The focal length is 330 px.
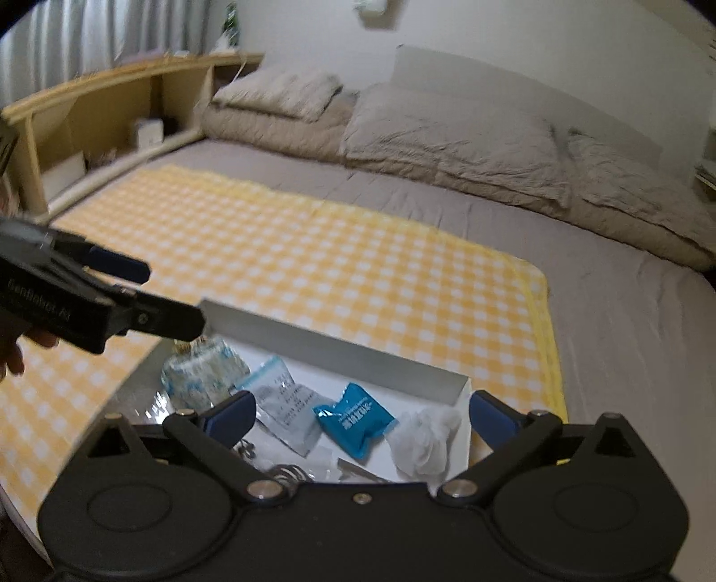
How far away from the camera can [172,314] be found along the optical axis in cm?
14.4

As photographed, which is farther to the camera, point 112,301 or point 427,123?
point 427,123

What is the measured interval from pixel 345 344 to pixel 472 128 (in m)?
0.88

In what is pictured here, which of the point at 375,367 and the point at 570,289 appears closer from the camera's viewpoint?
the point at 375,367

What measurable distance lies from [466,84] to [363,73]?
0.40 meters

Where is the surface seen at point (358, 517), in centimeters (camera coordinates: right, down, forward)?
(-0.1, 3.6, 5.1)

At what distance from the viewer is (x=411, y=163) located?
2.906 ft

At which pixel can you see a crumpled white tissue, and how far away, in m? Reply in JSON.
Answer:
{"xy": [425, 439], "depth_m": 0.283}

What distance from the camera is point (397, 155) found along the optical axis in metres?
0.88

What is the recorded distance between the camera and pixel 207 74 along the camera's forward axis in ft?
2.75

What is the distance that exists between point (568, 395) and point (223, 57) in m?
1.36

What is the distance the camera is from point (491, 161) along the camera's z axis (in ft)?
2.81

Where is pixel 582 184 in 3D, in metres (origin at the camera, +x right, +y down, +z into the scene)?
(0.685, -0.403, 0.838)

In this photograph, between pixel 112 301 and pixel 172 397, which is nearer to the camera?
pixel 112 301

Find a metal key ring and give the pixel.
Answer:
[287,472]

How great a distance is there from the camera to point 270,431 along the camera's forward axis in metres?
0.30

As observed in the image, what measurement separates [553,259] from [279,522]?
0.78 meters

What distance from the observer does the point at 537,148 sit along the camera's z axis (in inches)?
33.70

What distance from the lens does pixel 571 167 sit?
880 mm
